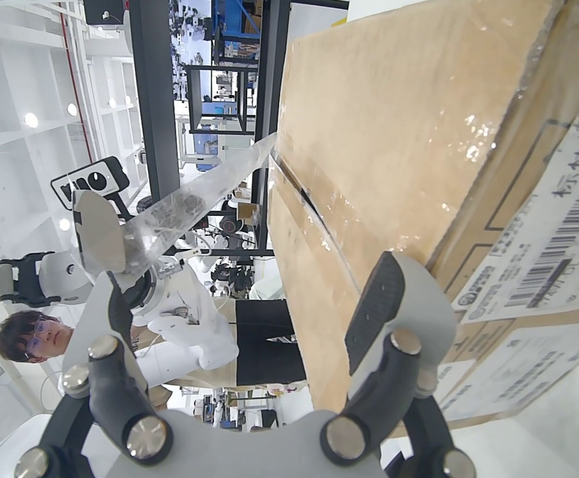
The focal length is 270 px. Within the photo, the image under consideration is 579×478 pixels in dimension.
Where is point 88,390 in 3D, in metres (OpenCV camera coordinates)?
(-0.055, 0.042, 0.065)

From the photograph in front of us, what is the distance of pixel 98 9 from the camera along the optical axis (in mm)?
2645

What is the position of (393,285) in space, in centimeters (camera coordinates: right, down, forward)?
(3.3, 1.6, 8.9)

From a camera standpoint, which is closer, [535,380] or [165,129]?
[535,380]

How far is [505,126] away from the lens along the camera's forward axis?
0.067 metres

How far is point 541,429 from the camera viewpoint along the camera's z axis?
19.5 cm

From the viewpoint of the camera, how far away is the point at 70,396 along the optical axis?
0.064 m

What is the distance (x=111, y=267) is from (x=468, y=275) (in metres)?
0.215

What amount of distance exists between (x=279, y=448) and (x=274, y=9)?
0.881 metres

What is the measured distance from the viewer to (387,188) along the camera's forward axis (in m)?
0.114

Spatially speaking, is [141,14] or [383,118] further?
[141,14]

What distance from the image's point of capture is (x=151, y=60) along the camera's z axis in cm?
62.3

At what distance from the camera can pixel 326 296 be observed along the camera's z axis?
0.574 ft

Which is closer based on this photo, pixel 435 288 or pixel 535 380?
pixel 435 288

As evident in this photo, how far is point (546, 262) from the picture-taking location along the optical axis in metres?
0.108

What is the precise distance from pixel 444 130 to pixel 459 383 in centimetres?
15.0

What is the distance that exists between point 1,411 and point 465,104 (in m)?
5.271
